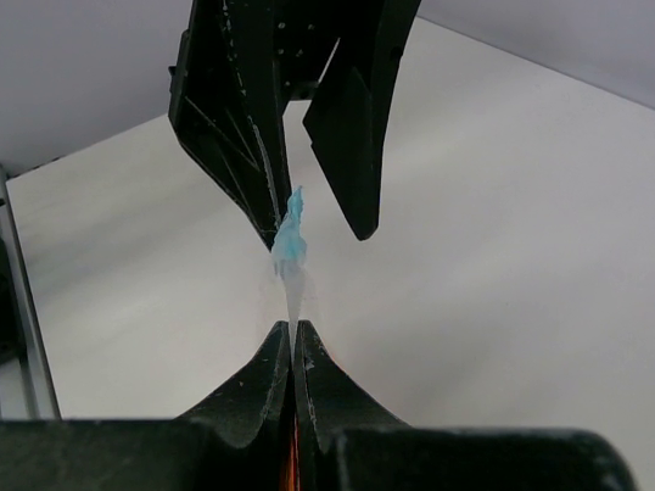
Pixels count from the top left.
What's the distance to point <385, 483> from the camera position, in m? 0.031 m
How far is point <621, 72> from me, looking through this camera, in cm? 60.8 cm
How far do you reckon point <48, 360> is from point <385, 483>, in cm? 48.1 cm
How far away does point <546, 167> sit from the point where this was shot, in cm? 52.6 cm
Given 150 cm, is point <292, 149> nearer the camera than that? yes
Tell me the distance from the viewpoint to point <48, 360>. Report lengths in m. 0.423 m
